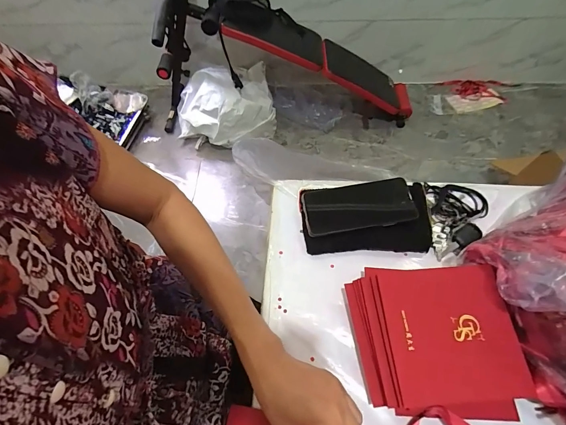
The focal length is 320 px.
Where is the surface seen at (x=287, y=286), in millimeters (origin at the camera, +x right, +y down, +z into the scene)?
(6, 107, 452)

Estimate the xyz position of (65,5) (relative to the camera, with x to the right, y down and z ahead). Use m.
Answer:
(-1.100, -1.047, 1.593)

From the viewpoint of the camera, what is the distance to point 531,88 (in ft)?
5.545

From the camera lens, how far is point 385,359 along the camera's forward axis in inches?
13.86

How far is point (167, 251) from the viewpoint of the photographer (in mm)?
375

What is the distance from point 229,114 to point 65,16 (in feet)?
3.329

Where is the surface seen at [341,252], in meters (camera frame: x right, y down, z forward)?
(0.088, 0.061, 0.476)

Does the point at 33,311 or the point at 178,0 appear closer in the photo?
the point at 33,311

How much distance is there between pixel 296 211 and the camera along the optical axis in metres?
0.521

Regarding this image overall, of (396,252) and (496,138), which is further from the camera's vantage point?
(496,138)

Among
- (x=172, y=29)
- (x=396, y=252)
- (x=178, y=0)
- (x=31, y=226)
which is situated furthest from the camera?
(x=172, y=29)

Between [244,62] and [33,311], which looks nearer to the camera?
[33,311]

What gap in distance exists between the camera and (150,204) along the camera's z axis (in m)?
0.347

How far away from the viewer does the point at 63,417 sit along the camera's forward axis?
21.7 cm

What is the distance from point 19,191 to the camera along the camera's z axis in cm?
20.4

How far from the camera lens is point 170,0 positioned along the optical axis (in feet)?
4.570

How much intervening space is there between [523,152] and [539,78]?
0.395m

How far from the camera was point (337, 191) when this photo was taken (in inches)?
20.06

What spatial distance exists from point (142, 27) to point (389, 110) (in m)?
1.320

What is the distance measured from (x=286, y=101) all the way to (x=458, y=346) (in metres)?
1.611

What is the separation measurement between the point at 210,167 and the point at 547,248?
150.0cm

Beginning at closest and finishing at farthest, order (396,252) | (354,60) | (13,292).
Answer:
1. (13,292)
2. (396,252)
3. (354,60)

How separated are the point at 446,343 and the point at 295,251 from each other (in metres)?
0.227
